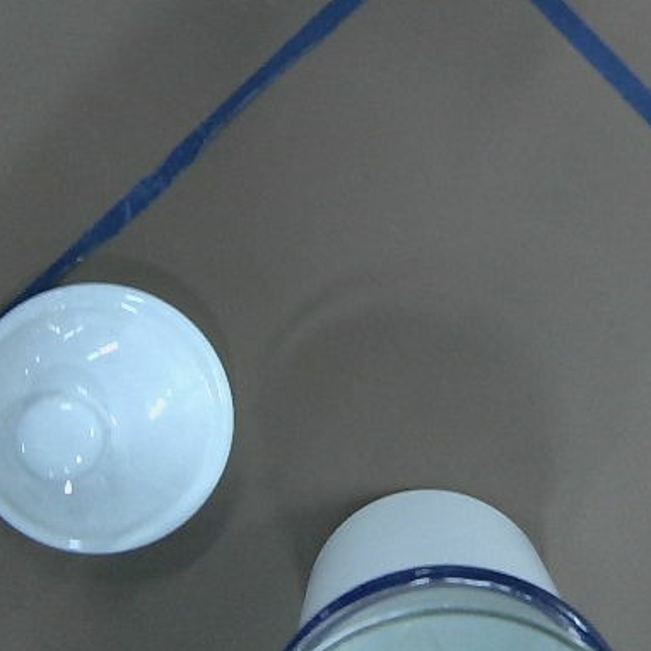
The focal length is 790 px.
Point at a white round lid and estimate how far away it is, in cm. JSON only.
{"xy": [96, 419], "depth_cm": 29.2}
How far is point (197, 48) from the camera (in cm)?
30.7
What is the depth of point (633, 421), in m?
0.307
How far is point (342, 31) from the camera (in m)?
0.306
